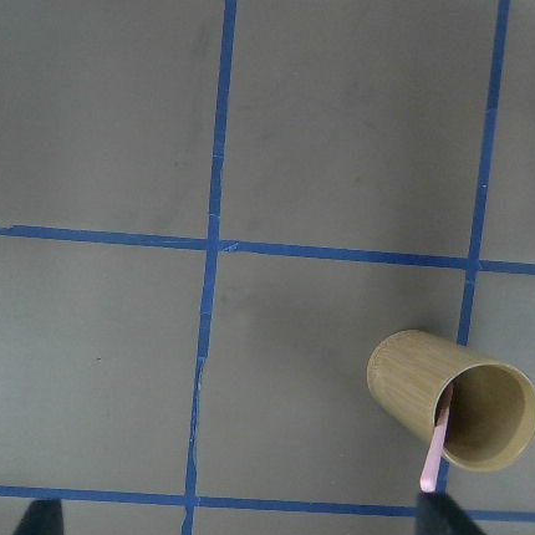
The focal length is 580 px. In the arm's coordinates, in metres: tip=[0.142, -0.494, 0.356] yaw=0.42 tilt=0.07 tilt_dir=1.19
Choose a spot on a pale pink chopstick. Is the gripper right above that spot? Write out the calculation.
Pale pink chopstick: at (437, 442)
Where the gripper would land: (188, 337)
Offset right in the picture ~ 0.157 m
Offset up in the picture ~ -0.054 m
Picture right, in the arm's axes = (cos(yaw), sin(yaw)) = (cos(0.42), sin(0.42)) = (0.913, 0.408)
Picture up, in the arm's axes = (-sin(yaw), cos(yaw)) = (-0.408, 0.913)
Move = offset right * picture right + offset up * picture up = 0.157 * (0.913, 0.408) + (-0.054) * (-0.408, 0.913) = (0.165, 0.015) m
Target = tip + move = (0.142, -0.494) + (0.165, 0.015) = (0.307, -0.479) m
Length of the move = sqrt(0.165**2 + 0.015**2) = 0.166 m
Lined up (within 0.02 m)? 0.166 >= 0.02, so no
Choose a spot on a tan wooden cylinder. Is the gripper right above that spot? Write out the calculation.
Tan wooden cylinder: at (412, 366)
Where the gripper would land: (188, 337)
Offset right in the picture ~ 0.171 m
Offset up in the picture ~ -0.017 m
Picture right, in the arm's axes = (cos(yaw), sin(yaw)) = (cos(0.42), sin(0.42)) = (0.913, 0.408)
Picture up, in the arm's axes = (-sin(yaw), cos(yaw)) = (-0.408, 0.913)
Move = offset right * picture right + offset up * picture up = 0.171 * (0.913, 0.408) + (-0.017) * (-0.408, 0.913) = (0.163, 0.054) m
Target = tip + move = (0.142, -0.494) + (0.163, 0.054) = (0.305, -0.440) m
Length of the move = sqrt(0.163**2 + 0.054**2) = 0.172 m
Lined up (within 0.02 m)? 0.172 >= 0.02, so no
